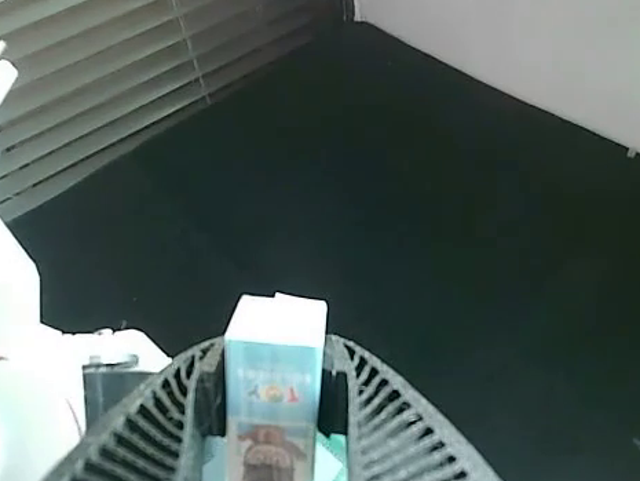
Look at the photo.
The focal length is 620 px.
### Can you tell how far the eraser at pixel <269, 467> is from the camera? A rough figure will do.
It's roughly 5 inches from the lens.

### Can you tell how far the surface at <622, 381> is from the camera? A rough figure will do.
It's roughly 17 inches from the lens.

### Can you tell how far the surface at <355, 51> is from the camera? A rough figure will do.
It's roughly 31 inches from the lens.

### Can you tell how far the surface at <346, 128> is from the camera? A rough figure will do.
It's roughly 27 inches from the lens.

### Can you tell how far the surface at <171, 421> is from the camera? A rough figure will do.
It's roughly 4 inches from the lens.

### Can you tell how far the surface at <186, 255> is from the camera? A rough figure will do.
It's roughly 23 inches from the lens.

